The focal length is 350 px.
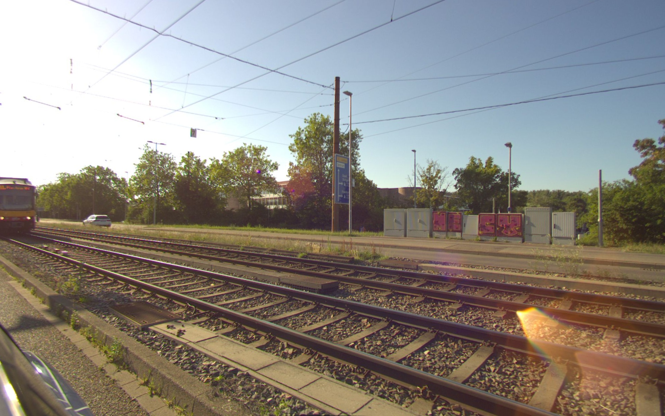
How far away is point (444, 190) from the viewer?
1905 inches

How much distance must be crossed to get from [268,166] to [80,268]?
137 ft

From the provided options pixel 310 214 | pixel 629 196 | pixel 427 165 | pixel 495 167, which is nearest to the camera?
pixel 629 196

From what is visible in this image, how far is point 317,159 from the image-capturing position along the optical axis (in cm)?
4034

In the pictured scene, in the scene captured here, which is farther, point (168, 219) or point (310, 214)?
point (168, 219)

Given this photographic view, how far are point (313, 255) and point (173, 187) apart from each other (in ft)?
190

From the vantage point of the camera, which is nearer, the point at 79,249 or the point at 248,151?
the point at 79,249

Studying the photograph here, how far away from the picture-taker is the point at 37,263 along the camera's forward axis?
10.5 meters

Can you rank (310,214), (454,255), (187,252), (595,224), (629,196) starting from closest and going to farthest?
(454,255) → (187,252) → (629,196) → (595,224) → (310,214)

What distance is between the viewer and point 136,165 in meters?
59.7

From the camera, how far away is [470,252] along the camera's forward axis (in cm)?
1347

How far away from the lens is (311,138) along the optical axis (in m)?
41.5

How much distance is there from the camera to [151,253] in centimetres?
1197

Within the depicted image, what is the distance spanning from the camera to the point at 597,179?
1424 cm

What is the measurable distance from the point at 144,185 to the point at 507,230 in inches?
2261

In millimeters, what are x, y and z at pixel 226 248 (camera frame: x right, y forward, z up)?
(-4277, 14626, -1690)

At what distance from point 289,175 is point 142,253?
115 ft

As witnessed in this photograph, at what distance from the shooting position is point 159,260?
1111 cm

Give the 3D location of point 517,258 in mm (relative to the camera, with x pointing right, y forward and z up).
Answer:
(6672, 12142, -1772)

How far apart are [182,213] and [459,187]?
139 ft

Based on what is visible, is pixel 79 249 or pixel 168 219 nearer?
pixel 79 249

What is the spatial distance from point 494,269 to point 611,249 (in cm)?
776

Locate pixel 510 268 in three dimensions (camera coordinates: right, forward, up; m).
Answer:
(4.59, 8.67, -1.50)
